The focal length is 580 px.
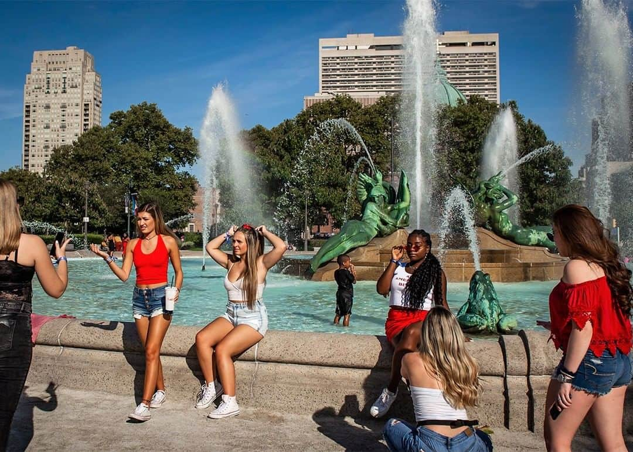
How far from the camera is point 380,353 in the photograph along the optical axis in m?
4.45

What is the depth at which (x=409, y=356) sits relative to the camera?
3285 mm

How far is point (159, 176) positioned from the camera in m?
50.3

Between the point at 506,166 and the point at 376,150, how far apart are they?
1078 cm

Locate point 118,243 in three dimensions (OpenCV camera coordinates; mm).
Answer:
(-13277, 1141, 39062)

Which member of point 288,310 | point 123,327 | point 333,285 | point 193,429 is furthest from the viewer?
point 333,285

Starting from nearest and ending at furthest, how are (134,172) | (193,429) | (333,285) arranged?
1. (193,429)
2. (333,285)
3. (134,172)

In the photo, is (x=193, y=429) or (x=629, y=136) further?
(x=629, y=136)

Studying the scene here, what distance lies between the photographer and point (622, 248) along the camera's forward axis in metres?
29.5

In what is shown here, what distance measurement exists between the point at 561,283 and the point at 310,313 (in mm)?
7774

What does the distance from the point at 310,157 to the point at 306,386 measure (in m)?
41.7

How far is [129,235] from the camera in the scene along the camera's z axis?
46062mm

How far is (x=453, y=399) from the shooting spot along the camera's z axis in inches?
125

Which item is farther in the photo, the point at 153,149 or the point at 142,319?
the point at 153,149

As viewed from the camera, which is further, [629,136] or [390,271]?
[629,136]

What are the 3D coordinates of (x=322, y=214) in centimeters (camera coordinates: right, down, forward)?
(46, -96, 4766)

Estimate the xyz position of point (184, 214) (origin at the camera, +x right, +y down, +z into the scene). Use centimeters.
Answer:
(-1147, -102, 5050)

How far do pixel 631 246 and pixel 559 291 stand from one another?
103 ft

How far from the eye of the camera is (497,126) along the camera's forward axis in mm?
44750

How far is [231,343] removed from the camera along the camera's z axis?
4.50 m

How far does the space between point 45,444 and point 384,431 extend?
232 cm

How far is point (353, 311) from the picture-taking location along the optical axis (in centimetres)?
1095

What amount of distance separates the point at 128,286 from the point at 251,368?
11897 millimetres
